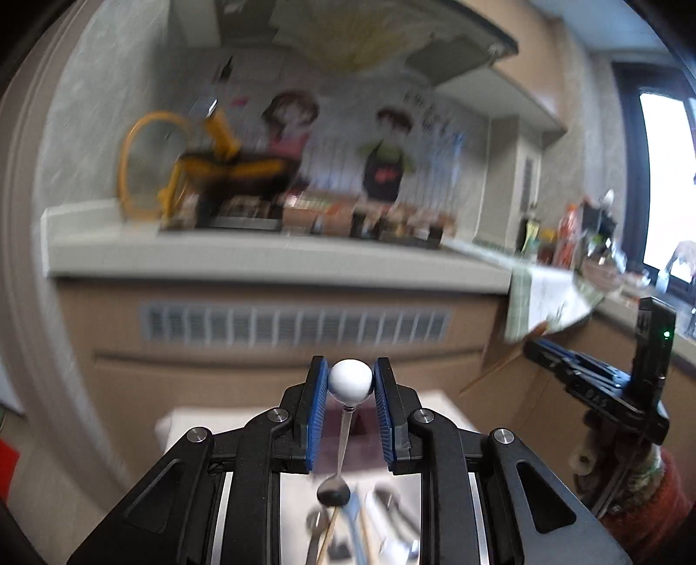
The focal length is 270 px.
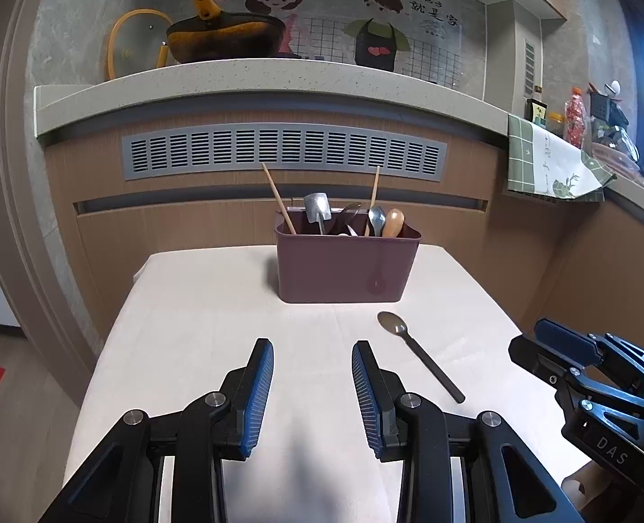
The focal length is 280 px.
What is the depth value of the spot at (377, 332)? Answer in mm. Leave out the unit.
339
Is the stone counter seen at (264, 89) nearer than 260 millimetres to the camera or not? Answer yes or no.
No.
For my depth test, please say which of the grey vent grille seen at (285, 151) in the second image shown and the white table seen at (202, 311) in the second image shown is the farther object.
grey vent grille
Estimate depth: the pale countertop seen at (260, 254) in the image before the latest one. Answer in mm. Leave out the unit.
359
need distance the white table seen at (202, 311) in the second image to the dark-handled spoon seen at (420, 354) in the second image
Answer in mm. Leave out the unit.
285
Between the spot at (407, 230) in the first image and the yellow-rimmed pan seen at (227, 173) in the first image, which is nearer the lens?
yellow-rimmed pan seen at (227, 173) in the first image
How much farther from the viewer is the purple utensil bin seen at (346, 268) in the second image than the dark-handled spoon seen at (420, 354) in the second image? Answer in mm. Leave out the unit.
47
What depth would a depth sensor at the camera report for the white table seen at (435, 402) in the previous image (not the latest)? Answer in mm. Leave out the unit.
571
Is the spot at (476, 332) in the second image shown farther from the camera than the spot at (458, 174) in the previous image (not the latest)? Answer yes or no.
No.
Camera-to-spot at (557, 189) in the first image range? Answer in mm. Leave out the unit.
878
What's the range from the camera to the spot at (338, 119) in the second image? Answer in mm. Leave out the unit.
421
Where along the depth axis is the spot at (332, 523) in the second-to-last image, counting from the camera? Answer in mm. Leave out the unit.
270
